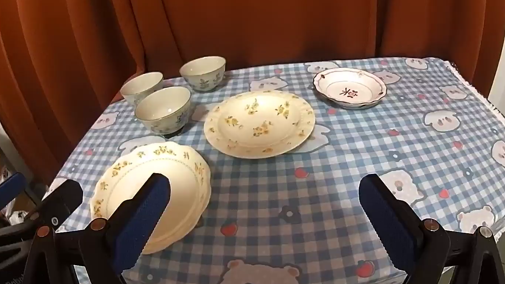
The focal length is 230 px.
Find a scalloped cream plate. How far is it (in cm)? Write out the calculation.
Position in the image: (252, 125)
Endpoints: (204, 128), (314, 120)
Apparent size = sqrt((314 - 204)^2 + (128 - 120)^2) = 110 px
True size ≈ 19.7 cm
Distance from the camera = focal length * true size / apparent size = 230 * 19.7 / 110 = 41.2 cm
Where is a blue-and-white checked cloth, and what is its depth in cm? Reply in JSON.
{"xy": [283, 236], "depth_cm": 25.6}
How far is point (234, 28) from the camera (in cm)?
59.9
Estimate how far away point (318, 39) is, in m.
0.626
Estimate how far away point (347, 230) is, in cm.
24.9
